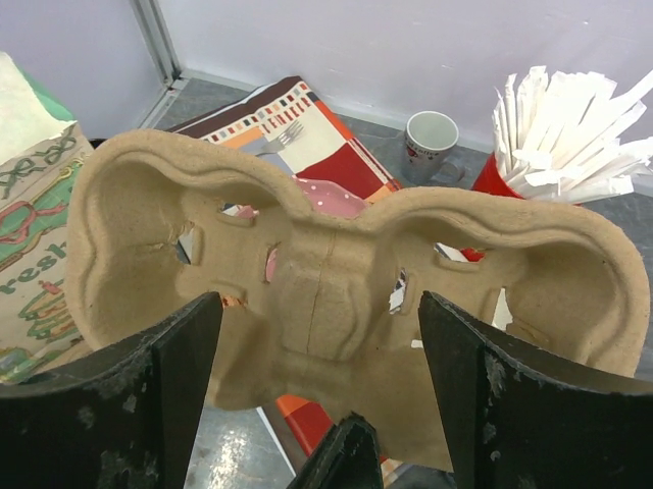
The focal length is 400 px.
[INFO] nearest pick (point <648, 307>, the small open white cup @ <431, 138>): point <648, 307>
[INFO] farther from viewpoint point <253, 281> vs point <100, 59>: point <100, 59>
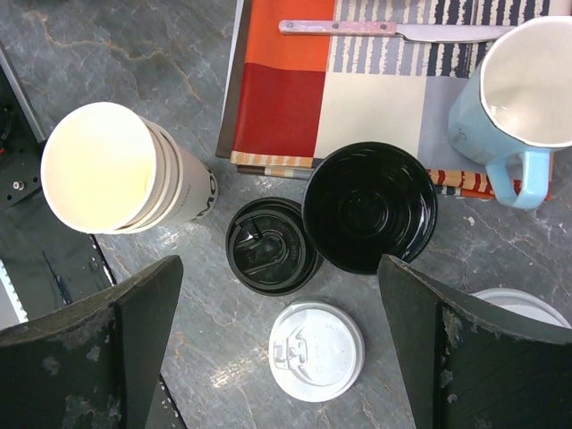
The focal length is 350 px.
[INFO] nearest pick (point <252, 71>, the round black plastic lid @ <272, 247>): the round black plastic lid @ <272, 247>
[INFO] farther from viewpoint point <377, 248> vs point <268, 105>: point <268, 105>
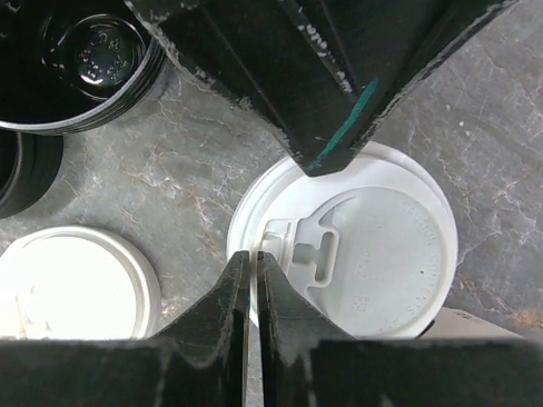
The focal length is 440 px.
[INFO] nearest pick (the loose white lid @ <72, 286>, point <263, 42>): point <263, 42>
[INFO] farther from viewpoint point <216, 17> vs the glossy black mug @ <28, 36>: the glossy black mug @ <28, 36>
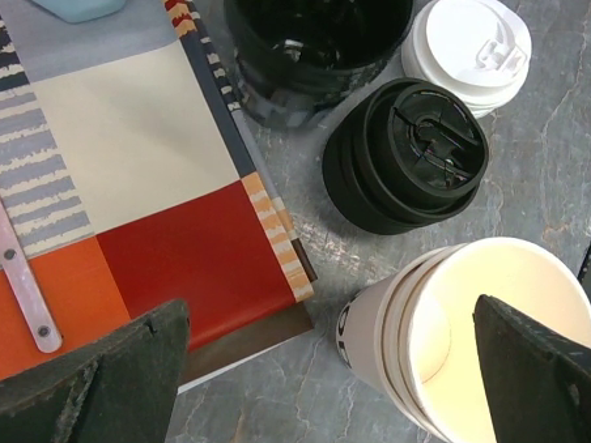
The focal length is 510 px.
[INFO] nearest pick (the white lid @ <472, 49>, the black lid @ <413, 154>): the black lid
